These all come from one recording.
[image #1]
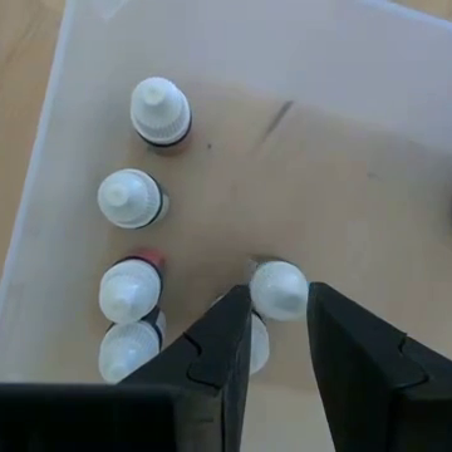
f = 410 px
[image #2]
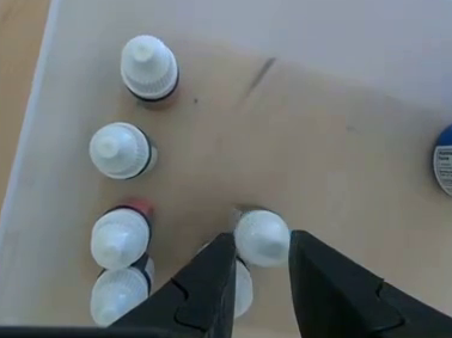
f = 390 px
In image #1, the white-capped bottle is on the left.
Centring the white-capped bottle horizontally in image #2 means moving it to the right.
